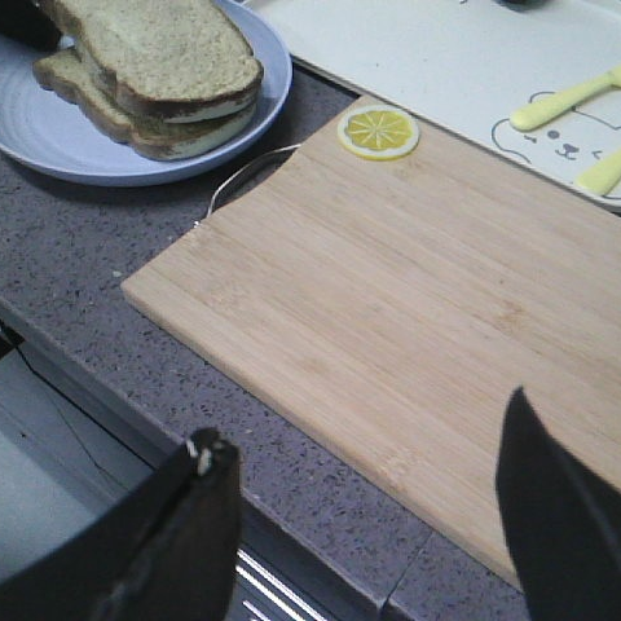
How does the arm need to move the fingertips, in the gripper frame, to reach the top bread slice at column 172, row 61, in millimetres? left 126 millimeters / up 67 millimeters / forward 358 millimeters
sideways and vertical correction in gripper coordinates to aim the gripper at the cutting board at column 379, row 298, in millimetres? right 11 millimeters / down 59 millimeters
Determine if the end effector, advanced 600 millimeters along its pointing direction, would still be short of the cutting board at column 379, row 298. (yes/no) no
